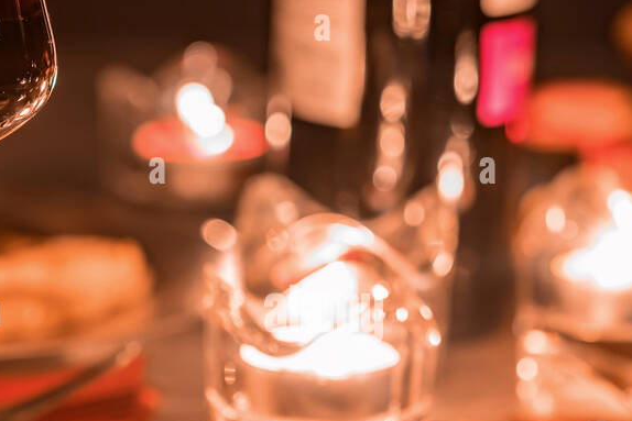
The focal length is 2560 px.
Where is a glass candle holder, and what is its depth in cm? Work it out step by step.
Pixel: (322, 313)
Edge pixels: (207, 396), (456, 221)
Size in the image = sqrt((456 - 207)^2 + (396 - 221)^2) = 304 px
Real size ≈ 9.6 cm
Depth = focal length * real size / size in the image = 2560 * 9.6 / 304 = 80.8 cm
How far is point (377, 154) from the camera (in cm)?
94.1
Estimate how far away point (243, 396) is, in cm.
80.6
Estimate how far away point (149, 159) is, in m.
1.135
